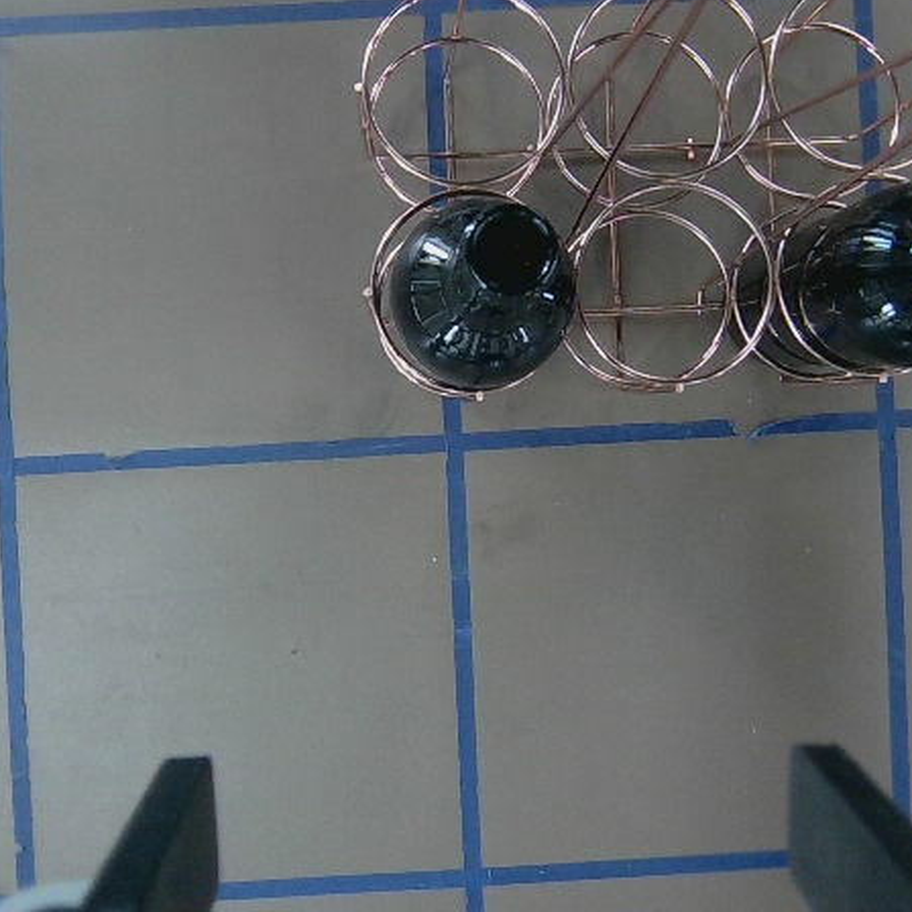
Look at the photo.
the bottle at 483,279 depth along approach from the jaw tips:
0.108 m
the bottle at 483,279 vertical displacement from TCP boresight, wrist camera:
up: 0.089 m
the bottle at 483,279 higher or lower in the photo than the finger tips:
higher
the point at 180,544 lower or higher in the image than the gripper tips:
higher
